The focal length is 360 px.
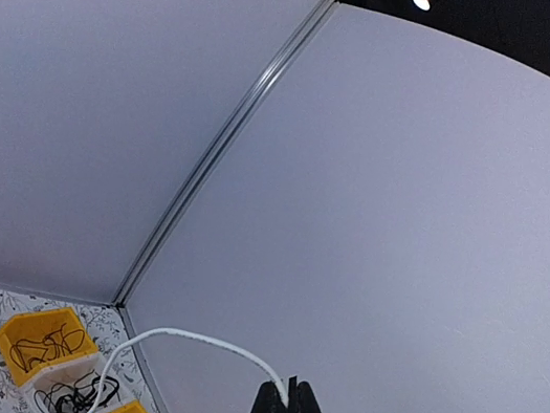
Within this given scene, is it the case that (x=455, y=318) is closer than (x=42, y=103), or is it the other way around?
(x=455, y=318)

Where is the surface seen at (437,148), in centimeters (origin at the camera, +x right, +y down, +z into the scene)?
(24.5, -8.9, 49.7)

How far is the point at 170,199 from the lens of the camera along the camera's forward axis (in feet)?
2.740

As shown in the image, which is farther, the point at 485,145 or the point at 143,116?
the point at 143,116

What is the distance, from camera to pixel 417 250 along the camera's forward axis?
1.562 ft

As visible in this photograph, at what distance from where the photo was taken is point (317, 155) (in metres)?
0.636

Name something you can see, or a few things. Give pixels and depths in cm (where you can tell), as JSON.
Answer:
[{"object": "white bin", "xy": [75, 395], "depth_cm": 52.8}, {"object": "thin white cable", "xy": [197, 337]}]

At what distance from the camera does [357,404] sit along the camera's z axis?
0.457m

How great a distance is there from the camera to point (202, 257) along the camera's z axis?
0.751m

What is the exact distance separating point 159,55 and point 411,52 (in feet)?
1.541

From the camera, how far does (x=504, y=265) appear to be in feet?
1.286

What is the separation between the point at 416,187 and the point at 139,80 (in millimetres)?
536

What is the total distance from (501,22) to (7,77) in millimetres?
3702

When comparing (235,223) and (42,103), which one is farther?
(235,223)

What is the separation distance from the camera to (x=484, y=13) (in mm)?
2701

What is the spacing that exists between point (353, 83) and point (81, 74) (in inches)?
20.02

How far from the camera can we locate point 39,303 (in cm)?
67.5

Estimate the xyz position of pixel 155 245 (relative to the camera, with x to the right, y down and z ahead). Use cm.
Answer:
(-30.0, 9.8, 85.9)
